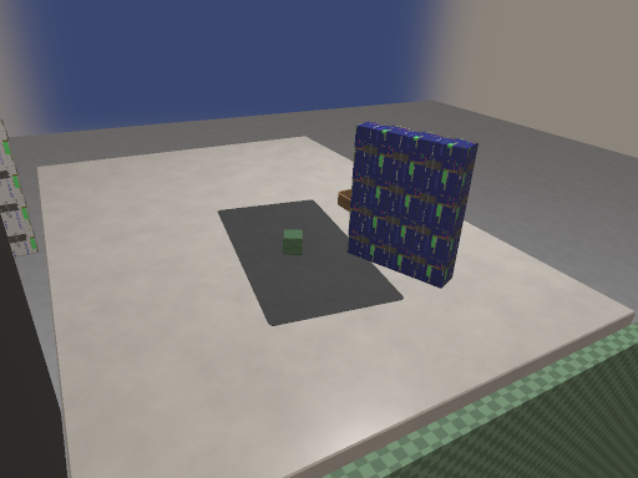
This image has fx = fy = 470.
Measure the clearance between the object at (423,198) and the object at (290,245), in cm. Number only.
8
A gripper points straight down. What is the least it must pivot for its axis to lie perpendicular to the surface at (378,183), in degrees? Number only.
90
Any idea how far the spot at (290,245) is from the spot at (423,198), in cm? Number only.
26
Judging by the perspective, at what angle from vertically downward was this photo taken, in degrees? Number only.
63
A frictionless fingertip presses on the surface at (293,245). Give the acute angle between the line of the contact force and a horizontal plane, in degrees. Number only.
0
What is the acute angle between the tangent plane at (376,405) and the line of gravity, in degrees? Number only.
90
